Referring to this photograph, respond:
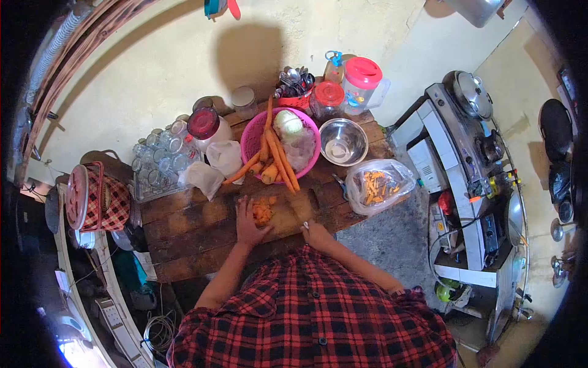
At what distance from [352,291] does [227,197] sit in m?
0.53

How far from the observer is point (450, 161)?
98.7 cm

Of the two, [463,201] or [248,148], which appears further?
[463,201]

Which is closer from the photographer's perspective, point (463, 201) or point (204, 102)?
point (204, 102)

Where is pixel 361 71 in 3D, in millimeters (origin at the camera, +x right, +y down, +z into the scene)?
(204, -347, 512)

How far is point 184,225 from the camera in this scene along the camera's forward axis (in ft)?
2.01

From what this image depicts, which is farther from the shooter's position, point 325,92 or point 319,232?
point 325,92

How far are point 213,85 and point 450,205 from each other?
6.162ft

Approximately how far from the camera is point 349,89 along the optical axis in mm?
592

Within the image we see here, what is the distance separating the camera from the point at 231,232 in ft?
2.03

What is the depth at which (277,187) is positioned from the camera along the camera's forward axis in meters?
0.65

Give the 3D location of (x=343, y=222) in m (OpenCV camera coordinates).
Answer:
(0.155, 0.149, 0.623)

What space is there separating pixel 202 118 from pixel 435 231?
77.78 inches

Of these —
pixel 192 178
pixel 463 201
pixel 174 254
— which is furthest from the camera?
pixel 463 201

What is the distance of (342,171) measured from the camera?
0.68 metres

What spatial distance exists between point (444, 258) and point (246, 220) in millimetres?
1822

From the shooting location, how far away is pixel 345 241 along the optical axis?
1343mm

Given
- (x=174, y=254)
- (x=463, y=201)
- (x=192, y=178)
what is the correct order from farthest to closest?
1. (x=463, y=201)
2. (x=174, y=254)
3. (x=192, y=178)

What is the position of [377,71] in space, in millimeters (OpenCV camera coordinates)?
(271, -367, 527)

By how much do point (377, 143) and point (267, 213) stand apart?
19.74 inches

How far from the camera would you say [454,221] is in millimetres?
1223

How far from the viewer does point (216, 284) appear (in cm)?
38.2

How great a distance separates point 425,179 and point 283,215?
1.53 metres
